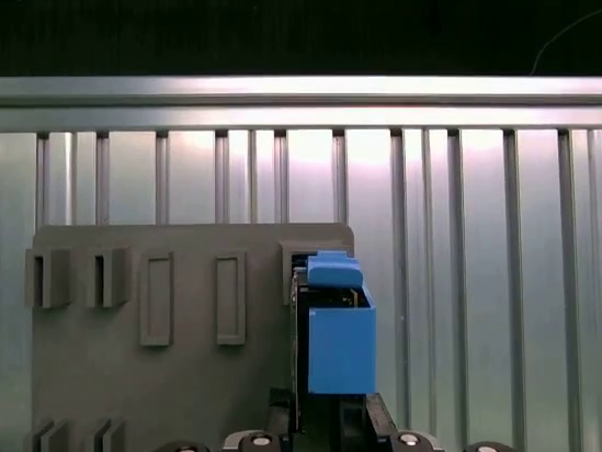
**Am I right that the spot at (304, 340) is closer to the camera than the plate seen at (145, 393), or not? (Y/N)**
Y

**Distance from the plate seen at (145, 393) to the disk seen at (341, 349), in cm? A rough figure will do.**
20 cm

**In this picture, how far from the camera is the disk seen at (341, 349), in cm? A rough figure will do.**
13 cm

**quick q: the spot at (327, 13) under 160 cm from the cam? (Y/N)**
Y

